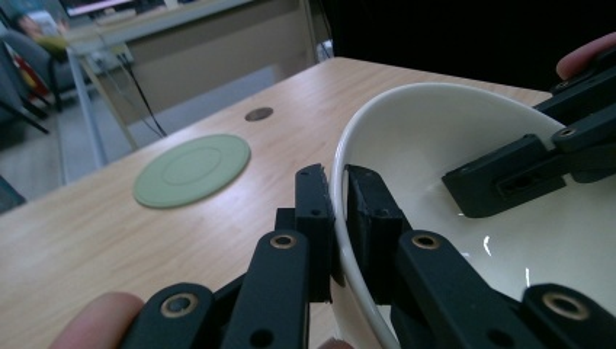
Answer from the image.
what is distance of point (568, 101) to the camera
Roughly 0.144 meters.
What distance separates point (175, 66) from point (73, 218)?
Roughly 1.274 meters.
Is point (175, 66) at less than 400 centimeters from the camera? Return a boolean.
True
